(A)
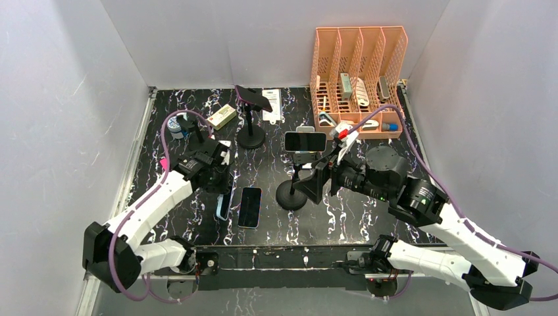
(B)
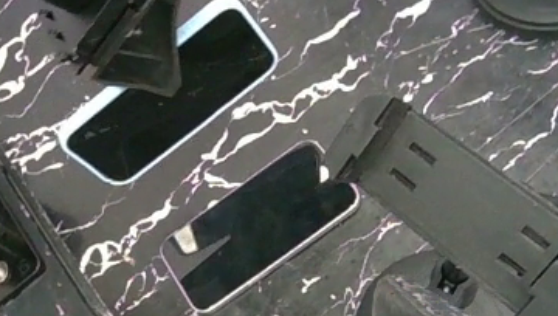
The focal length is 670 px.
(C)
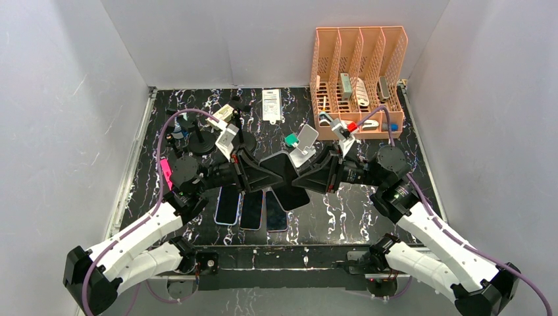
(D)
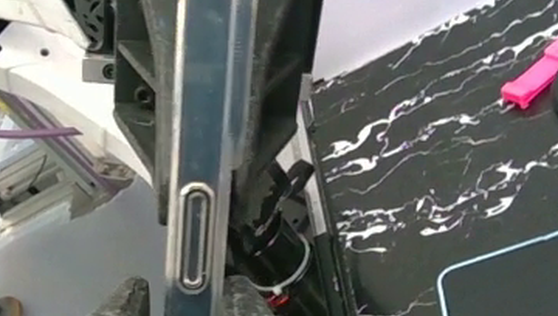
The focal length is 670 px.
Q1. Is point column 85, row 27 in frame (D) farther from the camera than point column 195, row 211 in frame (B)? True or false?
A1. false

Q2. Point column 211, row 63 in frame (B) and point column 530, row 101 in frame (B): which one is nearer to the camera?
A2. point column 530, row 101 in frame (B)

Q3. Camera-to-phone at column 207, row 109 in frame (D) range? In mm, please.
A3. 115

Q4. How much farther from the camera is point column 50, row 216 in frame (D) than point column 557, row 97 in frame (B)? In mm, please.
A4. 427

